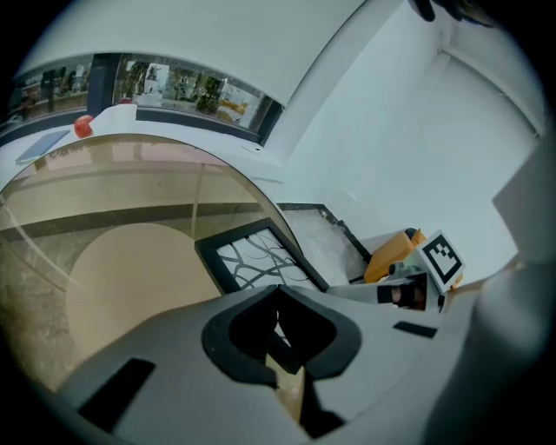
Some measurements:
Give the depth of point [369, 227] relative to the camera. 1.305 meters
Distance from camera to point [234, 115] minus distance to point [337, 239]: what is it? -0.527 meters
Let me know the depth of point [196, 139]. 0.442 meters
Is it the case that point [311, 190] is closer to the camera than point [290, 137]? no
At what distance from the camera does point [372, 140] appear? 0.936 meters
